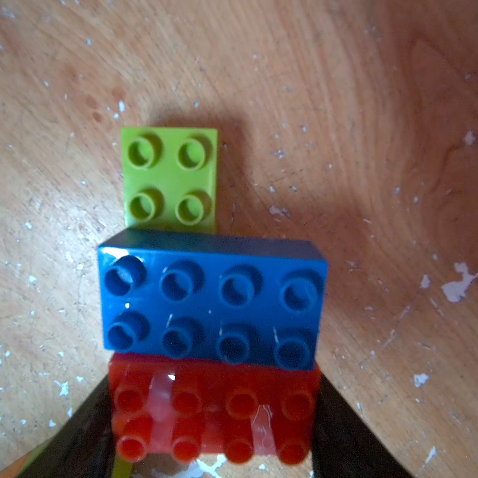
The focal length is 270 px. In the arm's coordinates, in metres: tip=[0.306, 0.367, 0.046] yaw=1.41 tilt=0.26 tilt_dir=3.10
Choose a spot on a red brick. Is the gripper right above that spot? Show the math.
Red brick: pixel (212, 413)
Where the gripper would land: (216, 387)
Error right in the image: about -0.002 m
Error up in the image: about 0.004 m
Image right, in the arm's axes = (cos(yaw), sin(yaw)) = (cos(1.41), sin(1.41)) = (0.160, 0.987)
Image up, in the arm's axes = (-sin(yaw), cos(yaw)) = (-0.987, 0.160)
Move = error right * image right + error up * image up = -0.002 * (0.160, 0.987) + 0.004 * (-0.987, 0.160) = (-0.004, -0.001) m
New position = tip + move = (0.306, 0.367) + (-0.004, -0.001) = (0.302, 0.366) m
Distance to move = sqrt((-0.004)^2 + (-0.001)^2) = 0.004 m
Lined up (within 0.02 m)? 0.004 < 0.02, so yes
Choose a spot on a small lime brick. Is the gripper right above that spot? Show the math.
Small lime brick: pixel (169, 177)
Where the gripper would land: (216, 387)
Error right in the image: about -0.017 m
Error up in the image: about 0.067 m
Image right, in the arm's axes = (cos(yaw), sin(yaw)) = (cos(1.41), sin(1.41)) = (0.160, 0.987)
Image up, in the arm's axes = (-sin(yaw), cos(yaw)) = (-0.987, 0.160)
Move = error right * image right + error up * image up = -0.017 * (0.160, 0.987) + 0.067 * (-0.987, 0.160) = (-0.069, -0.006) m
New position = tip + move = (0.306, 0.367) + (-0.069, -0.006) = (0.237, 0.361) m
Distance to move = sqrt((-0.069)^2 + (-0.006)^2) = 0.069 m
Lined up (within 0.02 m)? 0.069 >= 0.02, so no
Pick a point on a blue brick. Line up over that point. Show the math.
Blue brick: pixel (212, 298)
Where the gripper would land: (216, 387)
Error right in the image: about -0.002 m
Error up in the image: about 0.037 m
Image right, in the arm's axes = (cos(yaw), sin(yaw)) = (cos(1.41), sin(1.41)) = (0.160, 0.987)
Image up, in the arm's axes = (-sin(yaw), cos(yaw)) = (-0.987, 0.160)
Move = error right * image right + error up * image up = -0.002 * (0.160, 0.987) + 0.037 * (-0.987, 0.160) = (-0.037, 0.004) m
New position = tip + move = (0.306, 0.367) + (-0.037, 0.004) = (0.269, 0.371) m
Distance to move = sqrt((-0.037)^2 + 0.004^2) = 0.037 m
Lined up before moving (within 0.02 m)? 0.037 >= 0.02, so no
